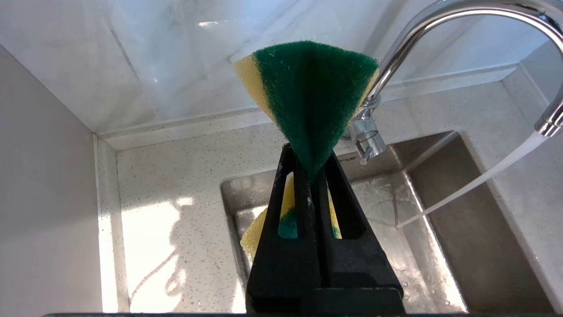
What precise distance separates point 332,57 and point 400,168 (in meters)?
0.722

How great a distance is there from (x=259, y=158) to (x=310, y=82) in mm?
432

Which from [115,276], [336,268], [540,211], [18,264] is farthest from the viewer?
[540,211]

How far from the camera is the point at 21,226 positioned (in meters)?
0.267

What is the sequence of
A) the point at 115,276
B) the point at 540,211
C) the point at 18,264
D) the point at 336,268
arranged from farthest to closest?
the point at 540,211, the point at 115,276, the point at 18,264, the point at 336,268

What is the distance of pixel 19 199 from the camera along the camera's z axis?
273 mm

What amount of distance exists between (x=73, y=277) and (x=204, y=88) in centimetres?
28.6

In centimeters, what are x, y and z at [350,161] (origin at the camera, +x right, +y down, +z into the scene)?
(14.4, -0.3, 59.9)

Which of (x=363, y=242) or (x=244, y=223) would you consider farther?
(x=244, y=223)

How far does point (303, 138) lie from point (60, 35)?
0.337 metres

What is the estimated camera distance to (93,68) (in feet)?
1.119

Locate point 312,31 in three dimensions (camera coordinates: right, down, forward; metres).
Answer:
(0.042, -0.176, 0.382)

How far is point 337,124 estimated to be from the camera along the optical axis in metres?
0.090

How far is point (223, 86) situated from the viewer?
0.426 m

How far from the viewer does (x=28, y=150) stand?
0.300 m

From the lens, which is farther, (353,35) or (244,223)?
(244,223)

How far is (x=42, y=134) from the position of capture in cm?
32.8

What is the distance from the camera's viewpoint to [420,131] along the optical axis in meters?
0.589

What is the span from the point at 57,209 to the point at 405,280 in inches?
26.60

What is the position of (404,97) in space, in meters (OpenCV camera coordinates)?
(0.266, -0.141, 0.613)

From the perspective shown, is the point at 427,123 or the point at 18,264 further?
the point at 427,123

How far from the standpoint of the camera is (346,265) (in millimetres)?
77

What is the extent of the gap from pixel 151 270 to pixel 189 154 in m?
0.194
